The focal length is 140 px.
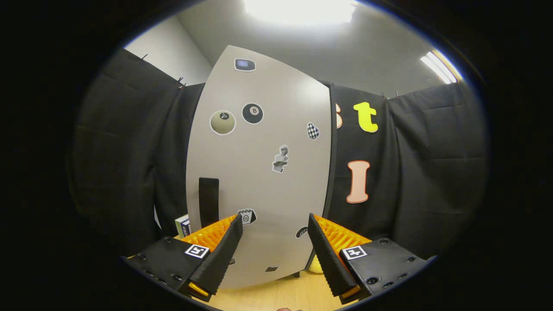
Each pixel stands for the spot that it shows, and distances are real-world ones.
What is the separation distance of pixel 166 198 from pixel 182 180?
0.23m

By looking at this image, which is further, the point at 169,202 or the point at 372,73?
the point at 372,73

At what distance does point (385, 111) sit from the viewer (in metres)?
0.76

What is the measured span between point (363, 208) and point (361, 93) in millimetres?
888

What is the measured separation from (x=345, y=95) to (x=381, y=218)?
972 millimetres

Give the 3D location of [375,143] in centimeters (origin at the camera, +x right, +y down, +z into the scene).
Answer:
(60.2, -13.0, 74.3)

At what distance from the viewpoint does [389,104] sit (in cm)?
74.4

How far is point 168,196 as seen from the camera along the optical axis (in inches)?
28.01

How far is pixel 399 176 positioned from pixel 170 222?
1.59 m

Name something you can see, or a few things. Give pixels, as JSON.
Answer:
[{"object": "tall pale grey shoe cabinet", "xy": [259, 164]}, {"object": "dark vertical handle", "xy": [208, 201]}]

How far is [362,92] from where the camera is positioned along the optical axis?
78.4 centimetres

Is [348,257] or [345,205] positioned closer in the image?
[348,257]

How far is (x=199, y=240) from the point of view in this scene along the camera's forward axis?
3.35 inches

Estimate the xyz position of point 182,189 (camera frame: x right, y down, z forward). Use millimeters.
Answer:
(-609, 204, 725)

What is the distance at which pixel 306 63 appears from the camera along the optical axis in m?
1.07

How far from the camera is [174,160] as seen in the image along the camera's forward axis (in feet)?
2.40

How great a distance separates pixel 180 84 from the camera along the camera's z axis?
0.78 metres

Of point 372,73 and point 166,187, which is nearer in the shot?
point 166,187
